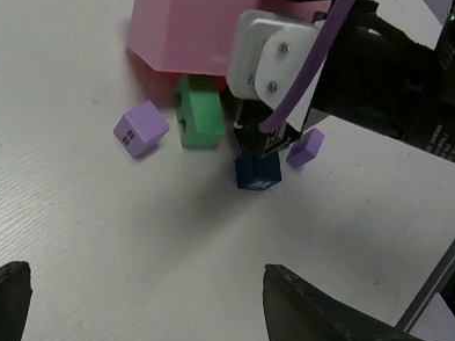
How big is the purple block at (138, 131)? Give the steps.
True span ≈ 3.9 cm
Endpoints: (123, 144), (160, 114)
Span in pixels = √((160 − 123)² + (144 − 114)²) = 48 px
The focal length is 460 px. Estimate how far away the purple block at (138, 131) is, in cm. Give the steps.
Depth = focal length × true span / span in pixels = 460 × 3.9 / 48 = 37.4 cm
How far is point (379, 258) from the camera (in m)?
0.47
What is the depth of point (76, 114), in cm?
37.8
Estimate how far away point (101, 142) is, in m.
0.38
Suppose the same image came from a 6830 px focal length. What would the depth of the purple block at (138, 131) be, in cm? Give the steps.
Depth = focal length × true span / span in pixels = 6830 × 3.9 / 48 = 554.9 cm
